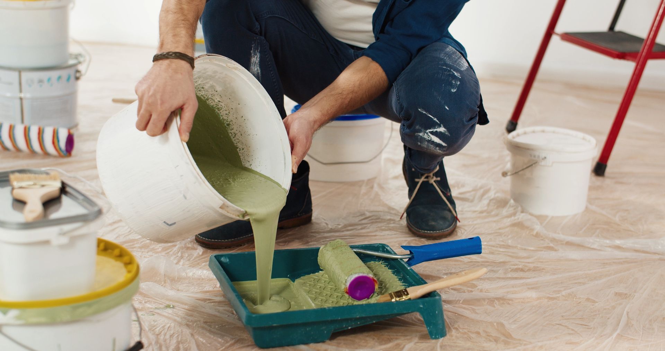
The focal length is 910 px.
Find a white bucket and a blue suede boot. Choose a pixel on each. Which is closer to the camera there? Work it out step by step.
White bucket: at (170, 163), depth ≈ 143.9 cm
Blue suede boot: at (286, 217), depth ≈ 194.8 cm
Comparison: 143.9 < 194.8
Closer: white bucket
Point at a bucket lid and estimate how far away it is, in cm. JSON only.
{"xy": [551, 139], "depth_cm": 217.4}
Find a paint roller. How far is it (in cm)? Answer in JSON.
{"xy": [363, 277], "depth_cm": 157.1}
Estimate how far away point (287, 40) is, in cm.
191.7
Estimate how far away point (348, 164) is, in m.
2.263
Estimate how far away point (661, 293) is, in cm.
177.5
